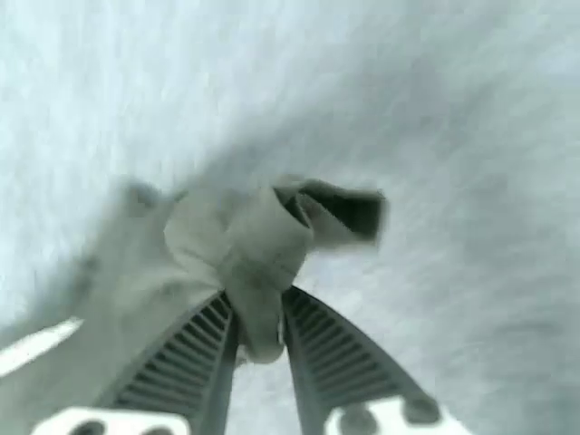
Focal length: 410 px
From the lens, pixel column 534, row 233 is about 22.0 centimeters away.
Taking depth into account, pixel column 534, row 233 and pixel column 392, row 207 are 7.5 centimeters apart.
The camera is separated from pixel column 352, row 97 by 21.5 centimeters.
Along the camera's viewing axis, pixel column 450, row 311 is 23.1 centimeters out.
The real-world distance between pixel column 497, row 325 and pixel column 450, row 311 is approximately 2.6 centimeters.
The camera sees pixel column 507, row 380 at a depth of 23.5 centimeters.
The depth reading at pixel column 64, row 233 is 24.0 centimeters.
